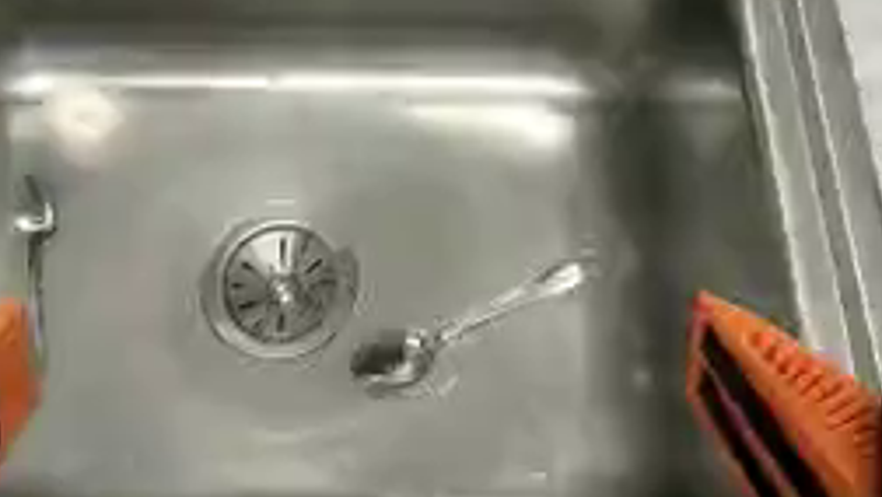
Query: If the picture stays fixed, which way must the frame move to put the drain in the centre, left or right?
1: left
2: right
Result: 1
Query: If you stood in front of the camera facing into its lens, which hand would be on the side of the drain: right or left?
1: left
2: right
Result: 2
